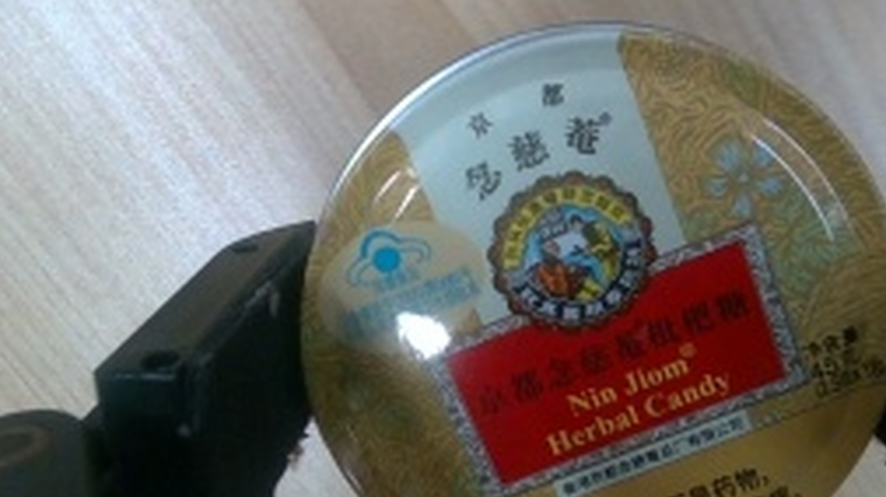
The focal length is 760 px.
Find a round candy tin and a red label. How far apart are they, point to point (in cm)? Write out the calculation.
Round candy tin: at (604, 288), depth ≈ 7.9 cm
Red label: at (569, 390), depth ≈ 8.1 cm
Offset across the image ≈ 1.2 cm
Depth offset = 8.1 - 7.9 = 0.2 cm
Straight-line distance = √(offset across the image² + depth offset²) = √(1.2² + 0.2²) = 1.2 cm
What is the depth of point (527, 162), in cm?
7.7
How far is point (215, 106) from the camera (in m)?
0.140
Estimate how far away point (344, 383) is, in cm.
8.3
